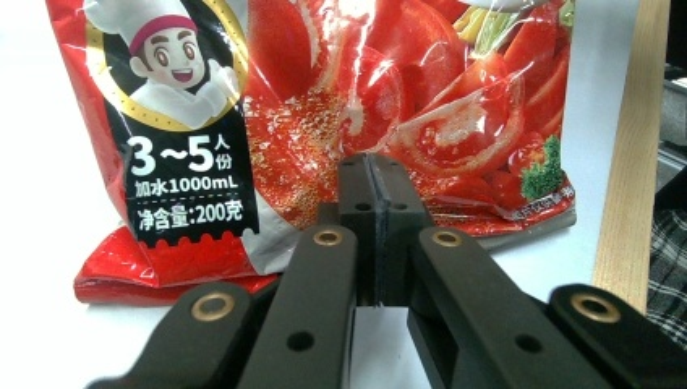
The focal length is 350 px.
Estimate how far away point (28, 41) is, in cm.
14.2
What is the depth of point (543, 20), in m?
0.113
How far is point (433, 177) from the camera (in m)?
0.106
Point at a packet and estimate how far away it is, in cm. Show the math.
Location: (235, 91)
Endpoints: (96, 152), (559, 152)
Size in the image = 559 - 96 = 463 px
Physical size: about 13.7 cm
Depth = focal length * physical size / size in the image = 350 * 13.7 / 463 = 10.4 cm
